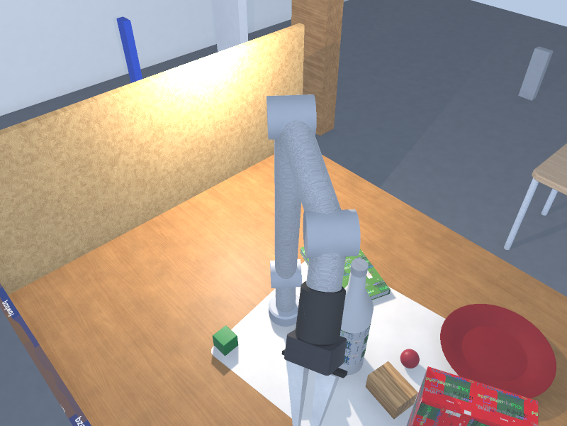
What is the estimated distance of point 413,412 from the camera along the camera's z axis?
0.845 meters

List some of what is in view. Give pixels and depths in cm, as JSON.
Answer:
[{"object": "cube", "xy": [225, 340], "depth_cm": 104.7}, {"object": "bottle", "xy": [356, 317], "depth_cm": 90.1}]

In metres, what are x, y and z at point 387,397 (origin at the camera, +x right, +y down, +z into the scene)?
(0.201, 0.357, 0.945)

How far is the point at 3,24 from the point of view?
310.4 centimetres

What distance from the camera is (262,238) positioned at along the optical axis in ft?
4.380

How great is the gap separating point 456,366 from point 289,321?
1.197ft

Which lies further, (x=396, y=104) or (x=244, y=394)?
(x=396, y=104)

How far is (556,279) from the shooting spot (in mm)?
2262

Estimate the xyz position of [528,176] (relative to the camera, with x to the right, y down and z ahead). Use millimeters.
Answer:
(1427, -213, 2847)

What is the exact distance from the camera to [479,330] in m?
1.105

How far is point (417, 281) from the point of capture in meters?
1.219

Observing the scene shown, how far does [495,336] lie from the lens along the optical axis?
109.3 centimetres

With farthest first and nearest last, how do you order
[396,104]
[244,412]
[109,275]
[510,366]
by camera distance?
[396,104]
[109,275]
[510,366]
[244,412]

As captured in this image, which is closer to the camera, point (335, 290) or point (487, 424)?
point (335, 290)

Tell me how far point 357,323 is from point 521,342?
43.4 cm

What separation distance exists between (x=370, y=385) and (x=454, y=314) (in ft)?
0.913

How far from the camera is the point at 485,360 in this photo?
41.29 inches

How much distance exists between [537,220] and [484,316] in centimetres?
169.3
